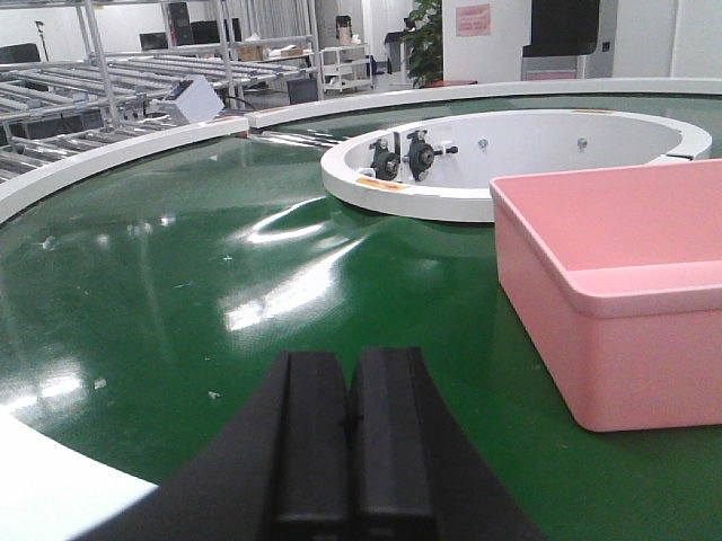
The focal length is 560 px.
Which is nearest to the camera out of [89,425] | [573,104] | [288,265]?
[89,425]

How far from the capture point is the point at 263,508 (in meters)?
0.072

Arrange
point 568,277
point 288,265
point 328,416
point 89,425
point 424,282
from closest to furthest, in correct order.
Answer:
point 328,416, point 568,277, point 89,425, point 424,282, point 288,265

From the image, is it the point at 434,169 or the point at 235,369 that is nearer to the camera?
the point at 235,369

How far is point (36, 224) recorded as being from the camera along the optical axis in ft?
2.727

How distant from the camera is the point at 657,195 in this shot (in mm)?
512

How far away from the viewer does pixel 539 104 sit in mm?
1471

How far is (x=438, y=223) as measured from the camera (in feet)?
2.276

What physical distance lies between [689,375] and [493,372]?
0.123 meters

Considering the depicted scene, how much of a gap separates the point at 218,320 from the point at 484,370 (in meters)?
0.240

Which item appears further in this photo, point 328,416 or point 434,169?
point 434,169

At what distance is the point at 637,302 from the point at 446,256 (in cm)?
30.4

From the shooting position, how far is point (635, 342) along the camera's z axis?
30.5 cm

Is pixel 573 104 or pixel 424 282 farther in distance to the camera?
pixel 573 104

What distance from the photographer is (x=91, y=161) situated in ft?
3.579

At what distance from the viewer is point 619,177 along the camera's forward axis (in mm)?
509

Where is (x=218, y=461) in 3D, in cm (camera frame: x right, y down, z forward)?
(-1.9, 3.2, 8.3)

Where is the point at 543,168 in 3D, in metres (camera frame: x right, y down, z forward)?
(0.398, -0.161, 1.156)

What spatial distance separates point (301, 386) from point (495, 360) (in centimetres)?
33.3

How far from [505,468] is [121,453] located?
233 millimetres

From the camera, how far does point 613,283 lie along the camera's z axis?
500 millimetres

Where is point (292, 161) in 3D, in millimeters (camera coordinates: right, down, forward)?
(-108, -163, 1075)

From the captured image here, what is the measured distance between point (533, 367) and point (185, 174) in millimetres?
819
